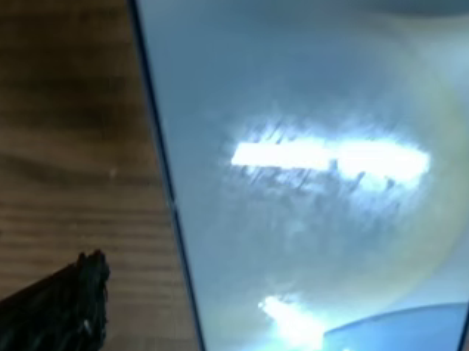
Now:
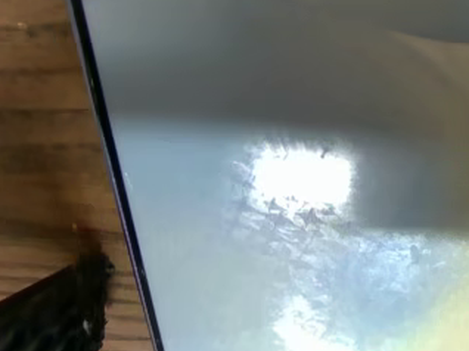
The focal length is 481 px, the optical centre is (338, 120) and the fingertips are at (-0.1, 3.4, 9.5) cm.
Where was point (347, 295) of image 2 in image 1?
[336, 226]
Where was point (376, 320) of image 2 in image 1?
[360, 241]
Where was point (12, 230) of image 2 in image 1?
[63, 178]
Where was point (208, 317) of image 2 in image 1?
[232, 260]
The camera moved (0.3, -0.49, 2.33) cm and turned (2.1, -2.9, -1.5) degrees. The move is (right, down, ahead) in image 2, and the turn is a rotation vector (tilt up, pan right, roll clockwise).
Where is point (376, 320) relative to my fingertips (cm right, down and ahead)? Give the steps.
Same point in image 1: (360, 241)
Lens distortion: small
Without the rotation = (360, 241) rotated by (-2.1, 2.9, 1.5) degrees = (381, 261)
Disparity in y = 261 − 320 = -59 px
Pixels from centre = 261 − 120 = 141 px
Depth = (focal length × move down − pixels from centre × move ahead) / disparity = (481 × (-0.49) − 141 × 2.33) / (-59) = (-235.69 − 328.53) / (-59) = -564.22 / (-59) = 9.6 cm
Right of the camera = (x − centre x) × depth / focal length = (376 − 338) × 9.6 / 481 = 0.8 cm
Down from the camera = (y − centre y) × depth / focal length = (320 − 120) × 9.6 / 481 = 4.0 cm
From the fingertips = (right, down, depth) − fingertips = (0.8, 4.0, 9.6) − (-0.1, 3.4, 9.5) = (0.9, 0.6, 0.1) cm
Would closing now pinch that exact spot? yes
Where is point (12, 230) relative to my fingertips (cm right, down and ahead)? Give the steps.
Same point in image 1: (63, 178)
Lens distortion: small
Without the rotation = (63, 178) rotated by (-2.1, 2.9, 1.5) degrees = (92, 187)
Disparity in x = 92 − 12 = 80 px
Pixels from centre = 92 − 338 = -246 px
Depth = (focal length × move right − pixels from centre × move ahead) / disparity = (481 × 0.3 − (-246) × 2.33) / 80 = (144.3 − (-573.18)) / 80 = 717.48 / 80 = 9.0 cm
Right of the camera = (x − centre x) × depth / focal length = (12 − 338) × 9.0 / 481 = -6.1 cm
Down from the camera = (y − centre y) × depth / focal length = (230 − 120) × 9.0 / 481 = 2.1 cm
From the fingertips = (right, down, depth) − fingertips = (-6.1, 2.1, 9.0) − (-0.1, 3.4, 9.5) = (-6.0, -1.3, -0.5) cm
Would closing now pinch that exact spot? no
